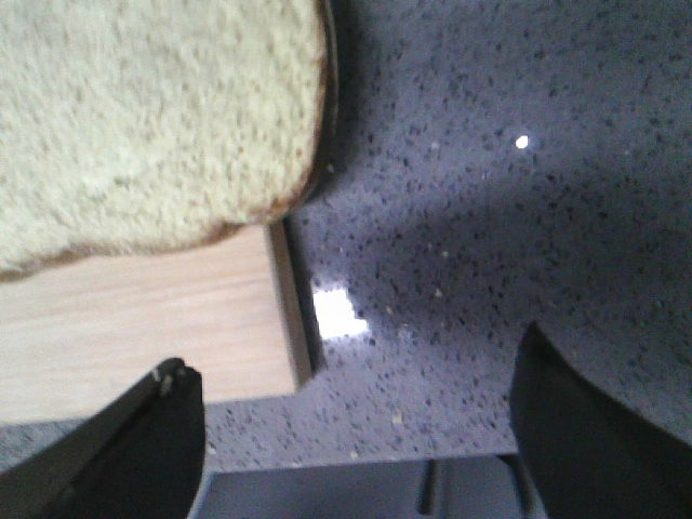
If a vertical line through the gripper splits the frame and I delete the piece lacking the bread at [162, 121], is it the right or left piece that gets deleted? right
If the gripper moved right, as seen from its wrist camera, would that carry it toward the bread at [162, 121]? no
